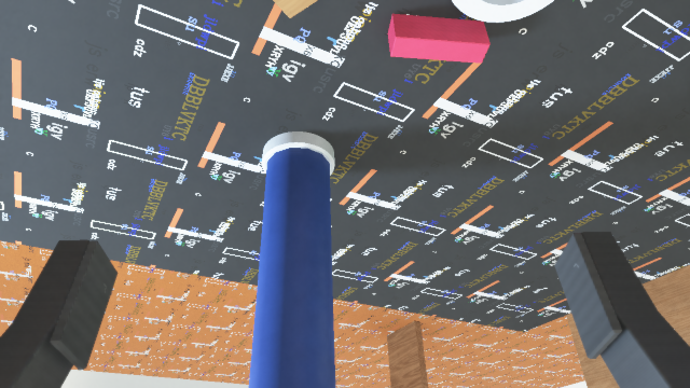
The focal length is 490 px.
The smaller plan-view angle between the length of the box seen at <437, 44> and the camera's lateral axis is 7°.
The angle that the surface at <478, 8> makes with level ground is 0°.
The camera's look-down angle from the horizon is 34°.
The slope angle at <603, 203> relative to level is 0°.
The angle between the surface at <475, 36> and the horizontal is 90°.
